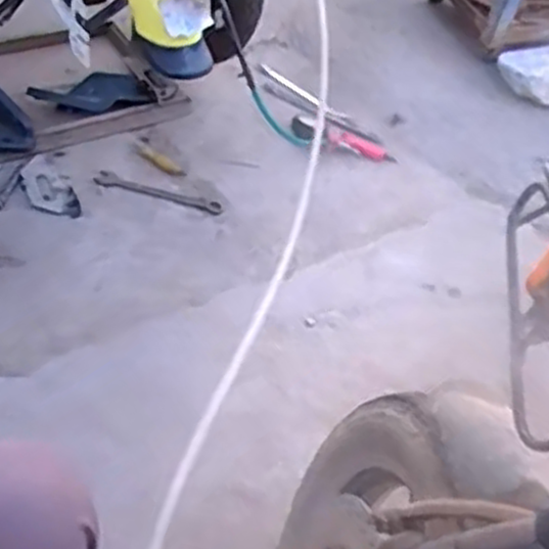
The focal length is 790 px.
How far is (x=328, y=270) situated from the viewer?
55.01 inches

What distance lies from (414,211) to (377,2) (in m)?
0.63

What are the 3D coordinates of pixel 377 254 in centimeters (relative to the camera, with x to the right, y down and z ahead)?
(18.2, -4.0, 146.4)

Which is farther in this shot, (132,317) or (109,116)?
(109,116)

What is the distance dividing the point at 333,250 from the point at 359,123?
0.46 metres

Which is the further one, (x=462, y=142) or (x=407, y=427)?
(x=462, y=142)

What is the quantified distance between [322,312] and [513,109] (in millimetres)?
886

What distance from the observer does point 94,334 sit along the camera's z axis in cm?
120.7

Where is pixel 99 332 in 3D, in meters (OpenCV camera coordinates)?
(-0.272, 0.091, 1.213)

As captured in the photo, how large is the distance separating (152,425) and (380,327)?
0.44 meters

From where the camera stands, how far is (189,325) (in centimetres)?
126.8

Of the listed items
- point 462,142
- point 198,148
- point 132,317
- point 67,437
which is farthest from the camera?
point 462,142

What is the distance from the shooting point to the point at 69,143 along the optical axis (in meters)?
1.50

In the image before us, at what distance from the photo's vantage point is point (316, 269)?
4.555 ft

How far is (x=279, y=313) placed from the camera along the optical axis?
1271mm

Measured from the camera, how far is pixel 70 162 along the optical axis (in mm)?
1466

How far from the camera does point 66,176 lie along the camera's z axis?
144.8 cm

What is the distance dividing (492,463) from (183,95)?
112.7 centimetres

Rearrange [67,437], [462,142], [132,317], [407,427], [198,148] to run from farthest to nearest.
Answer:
1. [462,142]
2. [198,148]
3. [132,317]
4. [67,437]
5. [407,427]

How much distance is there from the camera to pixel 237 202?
4.776 feet

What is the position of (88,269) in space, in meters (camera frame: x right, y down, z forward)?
(-0.310, -0.008, 1.289)

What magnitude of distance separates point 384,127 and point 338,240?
47.5 cm

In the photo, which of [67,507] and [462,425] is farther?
[462,425]
